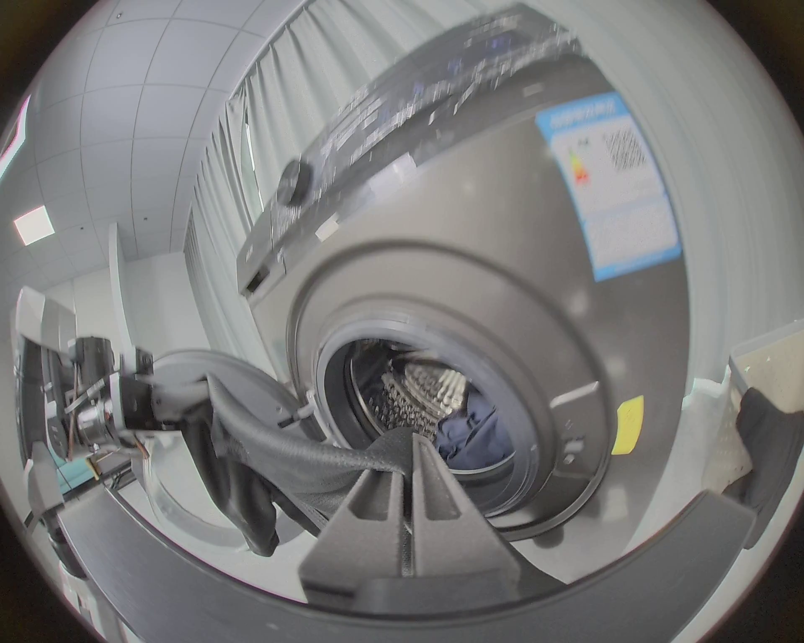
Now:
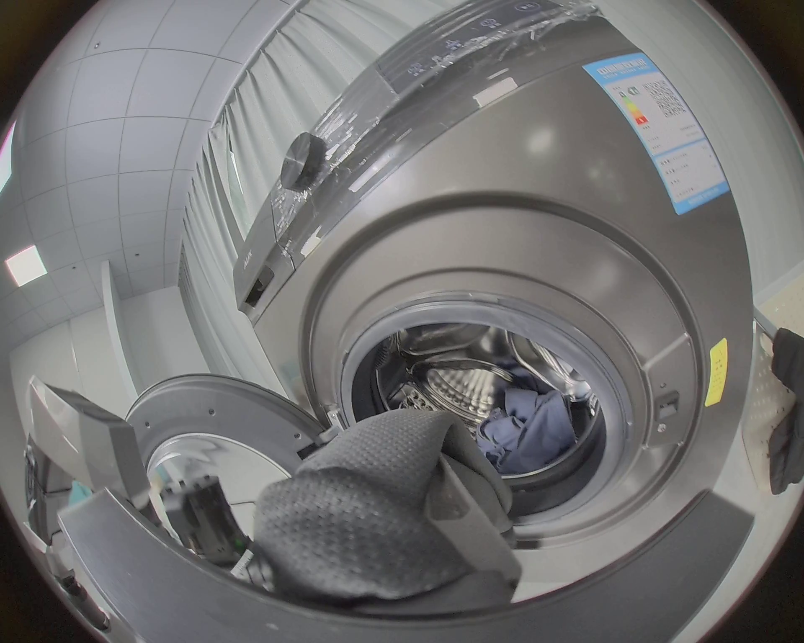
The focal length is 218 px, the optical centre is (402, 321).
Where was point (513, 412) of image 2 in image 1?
[472, 414]
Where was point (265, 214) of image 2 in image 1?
[266, 219]
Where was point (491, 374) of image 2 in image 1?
[463, 376]
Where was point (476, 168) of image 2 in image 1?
[422, 218]
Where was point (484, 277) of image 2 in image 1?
[423, 307]
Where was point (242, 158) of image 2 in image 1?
[257, 133]
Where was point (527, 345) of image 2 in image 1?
hidden
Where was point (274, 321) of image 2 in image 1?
[268, 308]
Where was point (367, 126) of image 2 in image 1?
[343, 164]
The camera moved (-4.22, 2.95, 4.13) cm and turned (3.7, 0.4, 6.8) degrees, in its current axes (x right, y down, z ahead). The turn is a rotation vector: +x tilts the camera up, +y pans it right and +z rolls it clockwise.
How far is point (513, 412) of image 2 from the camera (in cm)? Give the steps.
Match in image 1: (472, 414)
Lens distortion: too large to triangulate
Depth ≈ 38.4 cm
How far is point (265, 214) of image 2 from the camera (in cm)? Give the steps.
Match in image 1: (266, 219)
Lens distortion: too large to triangulate
Depth ≈ 24.0 cm
